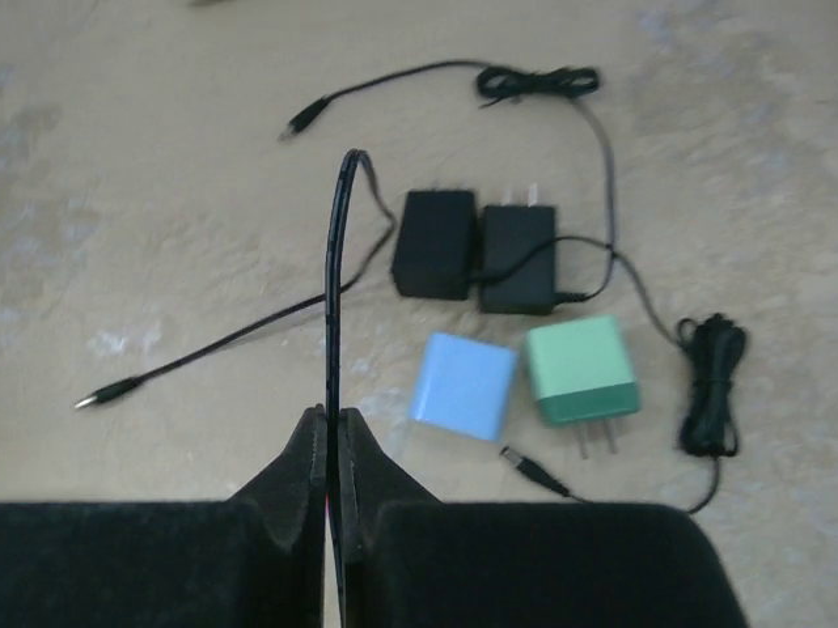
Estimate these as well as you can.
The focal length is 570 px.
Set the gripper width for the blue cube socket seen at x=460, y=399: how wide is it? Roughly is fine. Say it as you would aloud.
forty millimetres

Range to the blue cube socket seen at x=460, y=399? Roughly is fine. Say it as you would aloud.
two hundred fifty-three millimetres

